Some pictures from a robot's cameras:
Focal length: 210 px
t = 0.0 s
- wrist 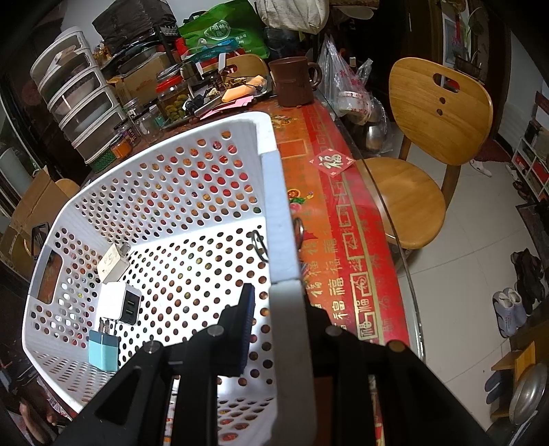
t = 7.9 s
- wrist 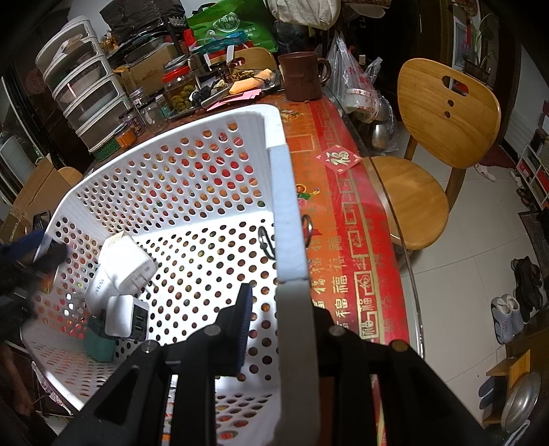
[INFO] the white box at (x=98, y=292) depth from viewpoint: 19.3 cm
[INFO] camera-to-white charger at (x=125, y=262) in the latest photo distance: 21.4 cm
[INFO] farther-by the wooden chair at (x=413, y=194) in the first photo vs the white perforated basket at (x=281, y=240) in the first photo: 60.4 cm
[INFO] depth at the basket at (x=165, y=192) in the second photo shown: 22.9 cm
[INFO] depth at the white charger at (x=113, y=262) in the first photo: 24.0 cm
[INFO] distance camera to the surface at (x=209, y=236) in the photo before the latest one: 24.5 cm
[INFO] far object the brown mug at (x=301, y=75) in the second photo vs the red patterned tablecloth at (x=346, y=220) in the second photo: The brown mug
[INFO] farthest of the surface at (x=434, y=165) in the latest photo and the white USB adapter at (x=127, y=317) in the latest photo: The surface at (x=434, y=165) in the latest photo
